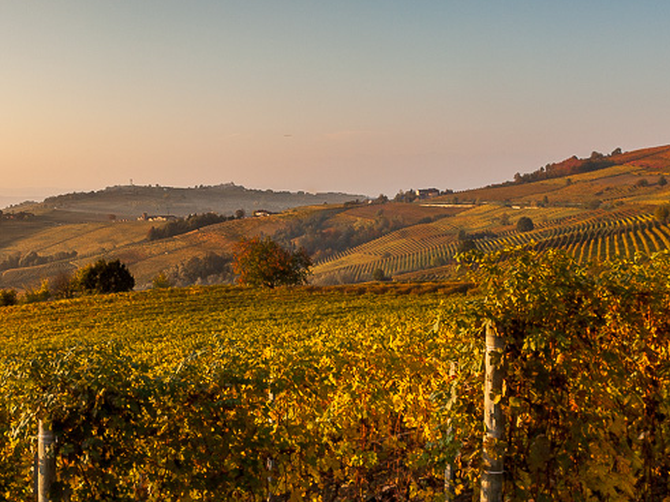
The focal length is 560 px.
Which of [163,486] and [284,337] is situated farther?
[284,337]

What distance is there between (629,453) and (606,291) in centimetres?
182

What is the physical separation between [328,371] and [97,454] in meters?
3.67

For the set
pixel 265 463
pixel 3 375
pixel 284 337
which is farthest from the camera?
pixel 284 337

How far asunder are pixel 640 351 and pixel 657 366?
1.03ft

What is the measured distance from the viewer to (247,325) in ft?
97.2

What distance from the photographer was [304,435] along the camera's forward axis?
6.91 m

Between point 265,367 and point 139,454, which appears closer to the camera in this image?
point 139,454

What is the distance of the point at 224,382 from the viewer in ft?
20.2

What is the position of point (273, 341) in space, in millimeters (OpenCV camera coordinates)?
(-1839, 2614, 15793)

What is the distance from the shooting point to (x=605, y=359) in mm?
6259

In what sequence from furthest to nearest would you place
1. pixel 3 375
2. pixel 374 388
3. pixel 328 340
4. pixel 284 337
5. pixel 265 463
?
pixel 284 337, pixel 328 340, pixel 374 388, pixel 265 463, pixel 3 375

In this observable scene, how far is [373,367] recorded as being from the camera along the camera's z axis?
28.4 feet

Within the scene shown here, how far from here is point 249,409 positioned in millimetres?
6653

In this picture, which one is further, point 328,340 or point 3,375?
point 328,340

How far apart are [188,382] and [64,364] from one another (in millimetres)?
1353

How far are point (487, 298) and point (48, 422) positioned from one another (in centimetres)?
444

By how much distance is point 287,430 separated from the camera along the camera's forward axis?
22.1 ft

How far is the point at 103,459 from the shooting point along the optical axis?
17.8ft

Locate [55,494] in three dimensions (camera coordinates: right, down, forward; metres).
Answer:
(-2.81, 2.46, 5.11)

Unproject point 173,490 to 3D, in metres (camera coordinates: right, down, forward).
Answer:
(-1.77, 2.63, 5.79)

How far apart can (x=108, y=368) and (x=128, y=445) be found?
0.84 metres

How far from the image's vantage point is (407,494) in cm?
890
